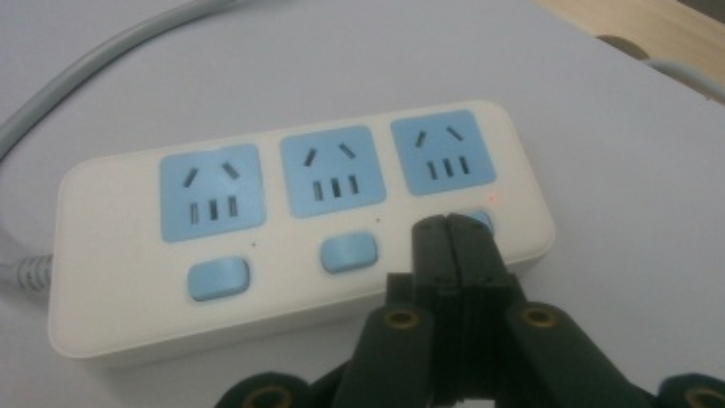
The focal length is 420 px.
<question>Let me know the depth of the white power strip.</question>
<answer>14.1 cm</answer>
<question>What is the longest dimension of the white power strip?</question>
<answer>16.6 cm</answer>
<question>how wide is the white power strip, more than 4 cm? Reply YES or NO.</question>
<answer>YES</answer>
